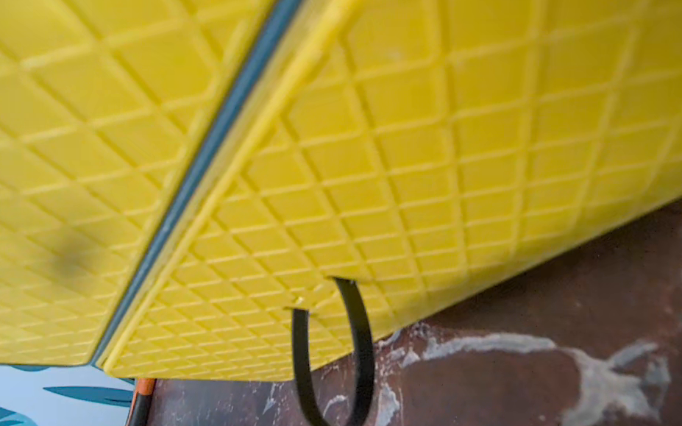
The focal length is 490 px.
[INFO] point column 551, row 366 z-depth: 10.4 cm
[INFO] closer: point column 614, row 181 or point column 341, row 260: point column 614, row 181
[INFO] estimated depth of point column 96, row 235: 8.8 cm
